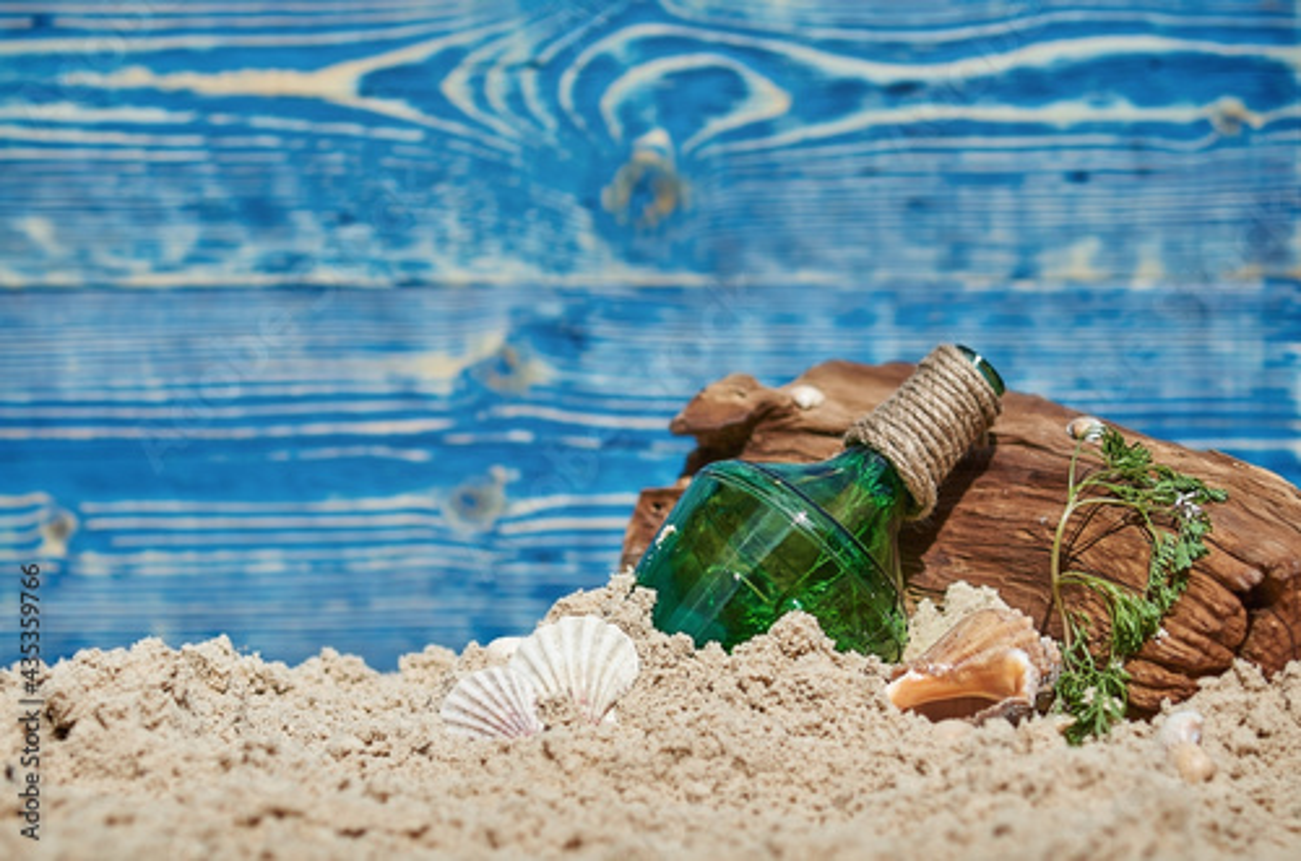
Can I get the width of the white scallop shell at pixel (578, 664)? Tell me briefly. Maybe 3.6 centimeters.
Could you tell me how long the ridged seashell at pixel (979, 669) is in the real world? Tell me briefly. Approximately 5.1 centimeters.
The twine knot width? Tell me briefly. About 2.9 centimeters.
